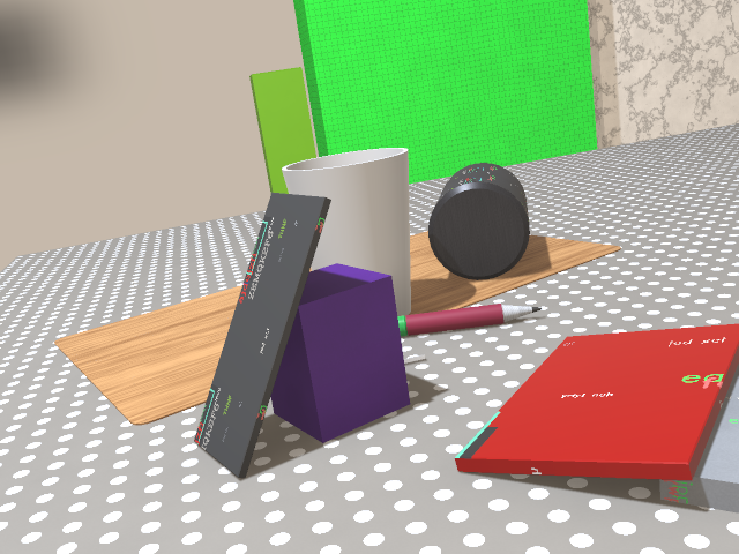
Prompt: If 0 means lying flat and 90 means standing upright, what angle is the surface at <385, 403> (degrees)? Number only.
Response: 90

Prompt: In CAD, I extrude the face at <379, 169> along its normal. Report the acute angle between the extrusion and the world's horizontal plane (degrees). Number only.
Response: 7

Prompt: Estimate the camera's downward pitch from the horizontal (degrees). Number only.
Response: 15

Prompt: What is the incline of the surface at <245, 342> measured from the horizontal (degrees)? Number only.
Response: 59

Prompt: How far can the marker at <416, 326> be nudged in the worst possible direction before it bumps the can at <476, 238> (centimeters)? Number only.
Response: 8.6

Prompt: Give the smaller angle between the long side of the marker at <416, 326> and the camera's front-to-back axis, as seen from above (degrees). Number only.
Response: 85

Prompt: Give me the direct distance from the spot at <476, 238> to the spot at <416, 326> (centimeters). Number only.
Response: 11.5

